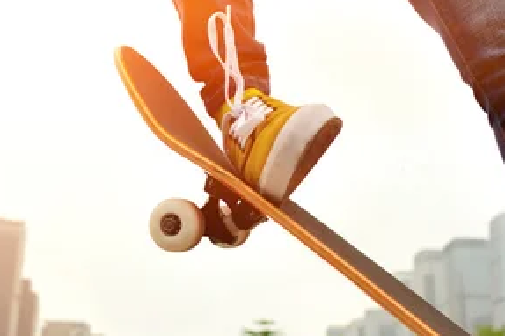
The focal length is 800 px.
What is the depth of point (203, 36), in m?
0.83
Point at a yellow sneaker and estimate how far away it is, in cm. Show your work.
Position in the image: (268, 127)
Endpoints: (208, 21), (300, 183)
Apparent span = sqrt((300 - 208)^2 + (183 - 21)^2) = 186 px
True span ≈ 17.3 cm
Depth = focal length * true span / apparent span = 800 * 17.3 / 186 = 74.4 cm
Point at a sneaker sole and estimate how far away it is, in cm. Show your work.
Position in the image: (298, 152)
Endpoints: (264, 196), (329, 109)
Apparent span = sqrt((329 - 264)^2 + (196 - 109)^2) = 109 px
True span ≈ 9.9 cm
Depth = focal length * true span / apparent span = 800 * 9.9 / 109 = 72.7 cm
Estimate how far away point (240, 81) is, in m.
0.81
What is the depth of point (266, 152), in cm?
73.8
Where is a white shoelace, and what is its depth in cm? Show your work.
Position in the image: (231, 67)
Endpoints: (217, 13), (245, 145)
Apparent span = sqrt((245 - 217)^2 + (145 - 13)^2) = 135 px
True span ≈ 13.1 cm
Depth = focal length * true span / apparent span = 800 * 13.1 / 135 = 77.6 cm
